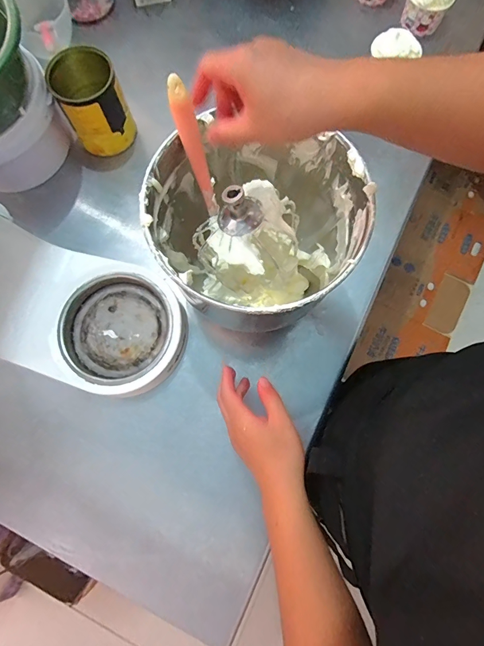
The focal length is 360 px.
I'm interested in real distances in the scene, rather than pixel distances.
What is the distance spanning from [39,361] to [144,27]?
0.677m

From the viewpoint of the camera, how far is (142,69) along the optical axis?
715mm

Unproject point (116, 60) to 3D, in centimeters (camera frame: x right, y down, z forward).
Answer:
(-24.1, -50.4, 68.4)

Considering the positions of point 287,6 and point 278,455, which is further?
point 287,6

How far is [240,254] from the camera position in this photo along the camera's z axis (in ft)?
1.297

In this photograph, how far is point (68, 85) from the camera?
1.734 ft

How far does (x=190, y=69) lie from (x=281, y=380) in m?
0.640

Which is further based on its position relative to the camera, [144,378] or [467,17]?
[467,17]

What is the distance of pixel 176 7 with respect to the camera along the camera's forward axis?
69.8cm

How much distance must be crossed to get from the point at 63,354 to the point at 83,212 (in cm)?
25.5

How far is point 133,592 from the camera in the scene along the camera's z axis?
0.465 metres

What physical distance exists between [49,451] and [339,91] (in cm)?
55.3

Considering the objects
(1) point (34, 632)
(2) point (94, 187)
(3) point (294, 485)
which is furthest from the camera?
(1) point (34, 632)

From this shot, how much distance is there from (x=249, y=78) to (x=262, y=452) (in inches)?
12.37

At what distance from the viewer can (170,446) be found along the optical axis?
51.5cm

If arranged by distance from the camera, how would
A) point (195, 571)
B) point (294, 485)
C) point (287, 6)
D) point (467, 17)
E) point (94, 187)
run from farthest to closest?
point (467, 17)
point (287, 6)
point (94, 187)
point (195, 571)
point (294, 485)

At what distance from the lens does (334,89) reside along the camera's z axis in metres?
0.237

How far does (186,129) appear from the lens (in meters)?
0.358

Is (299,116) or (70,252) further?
(70,252)

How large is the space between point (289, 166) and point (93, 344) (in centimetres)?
37.2

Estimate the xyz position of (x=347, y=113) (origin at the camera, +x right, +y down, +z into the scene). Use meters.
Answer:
(0.073, -0.145, 0.247)

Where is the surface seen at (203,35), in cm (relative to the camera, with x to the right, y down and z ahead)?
(-7.4, -55.8, 69.2)

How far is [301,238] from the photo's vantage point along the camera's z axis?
0.530 metres
